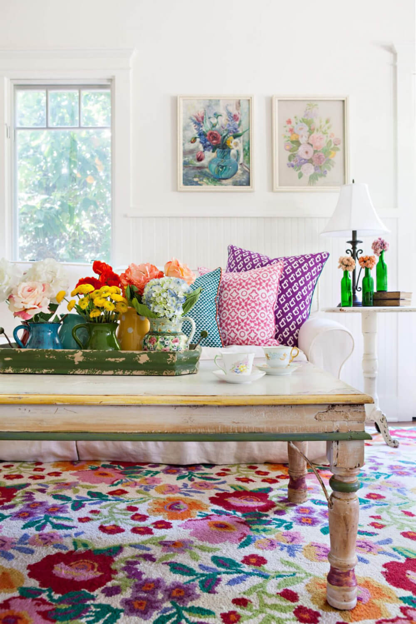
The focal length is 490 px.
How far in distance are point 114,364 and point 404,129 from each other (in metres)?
2.80

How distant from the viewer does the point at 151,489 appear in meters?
1.86

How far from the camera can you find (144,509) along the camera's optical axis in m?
1.67

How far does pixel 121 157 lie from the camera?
3230mm

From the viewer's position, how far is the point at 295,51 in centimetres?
325

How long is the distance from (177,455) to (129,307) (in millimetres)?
869

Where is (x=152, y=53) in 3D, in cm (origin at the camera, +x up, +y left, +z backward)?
(172, 37, -323)

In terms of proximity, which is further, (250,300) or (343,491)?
(250,300)

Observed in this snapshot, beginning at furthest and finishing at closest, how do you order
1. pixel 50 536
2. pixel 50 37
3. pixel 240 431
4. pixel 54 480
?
pixel 50 37 > pixel 54 480 > pixel 50 536 > pixel 240 431

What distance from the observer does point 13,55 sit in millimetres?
3223

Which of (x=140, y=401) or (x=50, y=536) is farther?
(x=50, y=536)

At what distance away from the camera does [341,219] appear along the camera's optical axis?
2.88 m

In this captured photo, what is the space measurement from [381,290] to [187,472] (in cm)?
157

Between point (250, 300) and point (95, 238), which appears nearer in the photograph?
point (250, 300)

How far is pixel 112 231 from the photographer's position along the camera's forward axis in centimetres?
326

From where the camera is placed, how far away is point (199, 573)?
1.25 m

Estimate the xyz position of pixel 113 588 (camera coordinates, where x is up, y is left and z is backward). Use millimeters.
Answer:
(-673, 229, -1184)

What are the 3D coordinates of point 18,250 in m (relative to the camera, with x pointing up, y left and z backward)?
(0.43, 1.31, -3.37)

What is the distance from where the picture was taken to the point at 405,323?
325cm

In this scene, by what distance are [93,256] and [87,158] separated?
0.68 metres

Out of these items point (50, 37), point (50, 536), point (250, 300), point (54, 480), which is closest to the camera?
point (50, 536)

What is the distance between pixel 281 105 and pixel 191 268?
1.25 metres

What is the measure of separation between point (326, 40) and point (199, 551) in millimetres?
3242
